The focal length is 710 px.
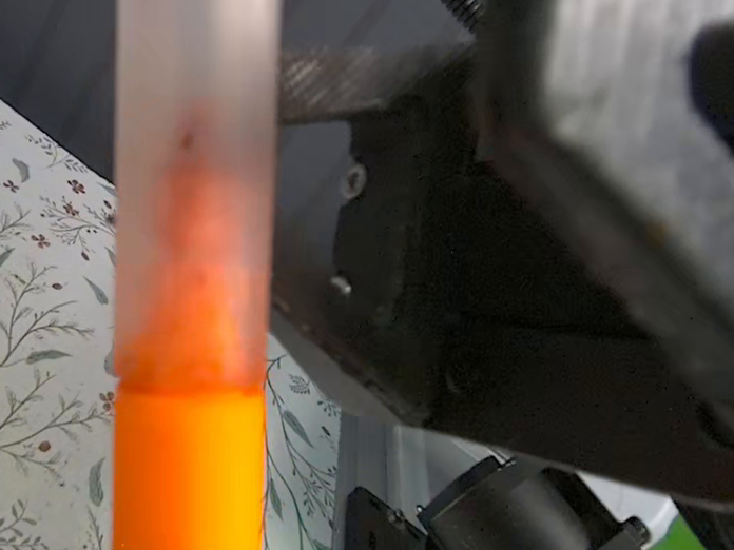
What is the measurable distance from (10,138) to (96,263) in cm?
13.2

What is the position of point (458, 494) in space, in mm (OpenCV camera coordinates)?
(42, 108, 398)

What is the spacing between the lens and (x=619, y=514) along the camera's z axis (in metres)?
0.402

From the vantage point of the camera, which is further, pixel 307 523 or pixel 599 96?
pixel 307 523

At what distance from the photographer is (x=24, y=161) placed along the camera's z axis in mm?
514

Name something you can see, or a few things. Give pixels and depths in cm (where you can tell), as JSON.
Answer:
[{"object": "translucent pinkish pen cap", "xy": [195, 174]}, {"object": "orange pen", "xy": [187, 534], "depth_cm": 6.3}]

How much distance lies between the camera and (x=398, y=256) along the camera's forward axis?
0.433 feet

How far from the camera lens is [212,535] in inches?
2.53

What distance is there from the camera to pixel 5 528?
30.1 cm

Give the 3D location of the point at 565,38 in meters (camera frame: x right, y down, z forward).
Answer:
(0.012, -0.015, 0.053)

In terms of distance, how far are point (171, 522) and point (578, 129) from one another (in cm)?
4.4

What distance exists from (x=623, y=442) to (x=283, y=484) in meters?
0.384

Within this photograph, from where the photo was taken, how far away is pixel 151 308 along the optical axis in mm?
61

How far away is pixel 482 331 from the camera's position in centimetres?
13.8

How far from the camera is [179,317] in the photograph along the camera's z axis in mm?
62

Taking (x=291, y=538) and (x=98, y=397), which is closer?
(x=98, y=397)

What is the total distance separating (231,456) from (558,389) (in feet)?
0.243
